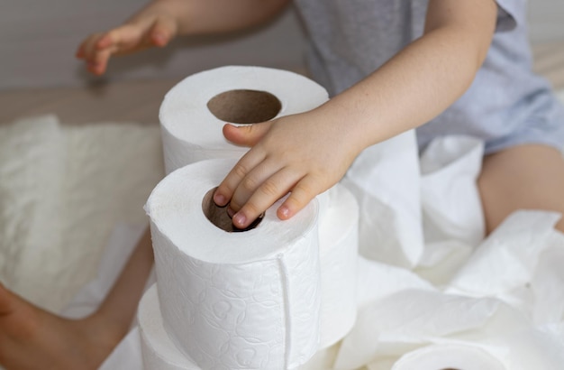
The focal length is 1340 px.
From this vantage point, how far off is the toilet paper roll at (227, 104) in inches?
Answer:
33.8 in.
From the camera, how far is the cardboard tube hole at (244, 106) in inches?
Answer:
34.0 in.
